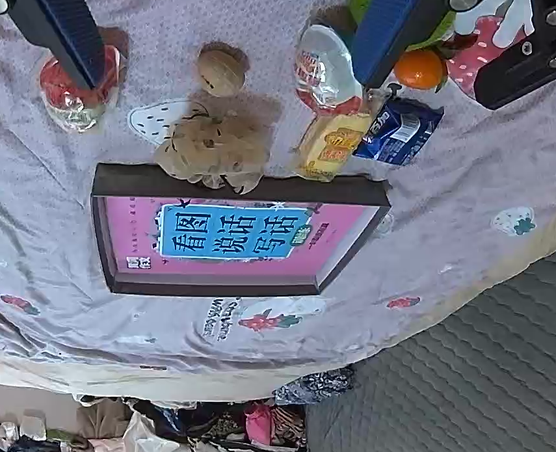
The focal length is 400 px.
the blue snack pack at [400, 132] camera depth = 33.2 centimeters
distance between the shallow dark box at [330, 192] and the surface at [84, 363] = 88.8 centimeters
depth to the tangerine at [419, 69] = 26.5 centimeters
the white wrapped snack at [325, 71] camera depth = 22.6 centimeters
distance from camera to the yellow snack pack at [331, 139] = 32.0 centimeters
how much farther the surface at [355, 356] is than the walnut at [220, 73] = 85.3 centimeters
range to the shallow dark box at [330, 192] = 39.9 centimeters
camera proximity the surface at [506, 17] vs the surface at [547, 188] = the surface at [506, 17]
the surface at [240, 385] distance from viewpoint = 140.3 centimeters
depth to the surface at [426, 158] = 39.1 centimeters
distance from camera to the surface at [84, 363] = 94.6 centimeters
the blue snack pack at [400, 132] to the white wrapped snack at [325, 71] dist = 13.2 centimeters
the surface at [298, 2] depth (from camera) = 22.1 centimeters
